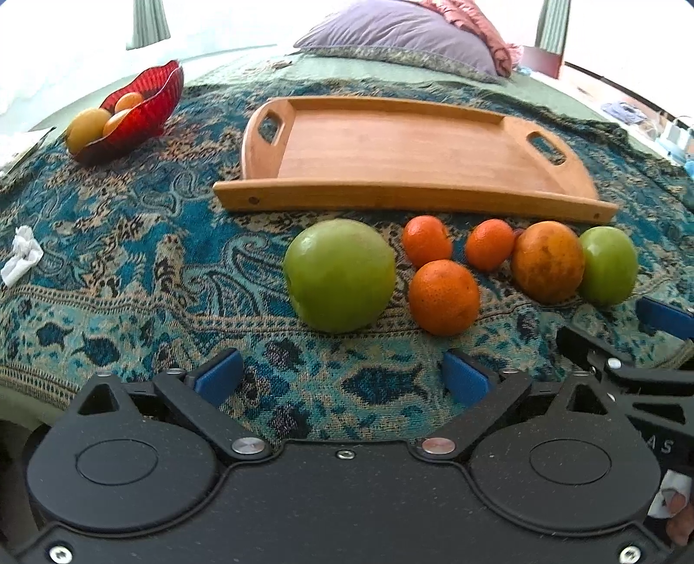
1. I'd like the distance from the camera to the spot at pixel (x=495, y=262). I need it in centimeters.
approximately 18.8 cm
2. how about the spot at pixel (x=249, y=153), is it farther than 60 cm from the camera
no
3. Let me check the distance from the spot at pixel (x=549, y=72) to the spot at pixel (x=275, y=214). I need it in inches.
approximately 78.9 in
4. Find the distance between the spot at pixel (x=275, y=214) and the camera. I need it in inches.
approximately 9.4 in
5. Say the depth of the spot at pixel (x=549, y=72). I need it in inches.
approximately 52.4 in
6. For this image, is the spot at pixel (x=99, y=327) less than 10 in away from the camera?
yes
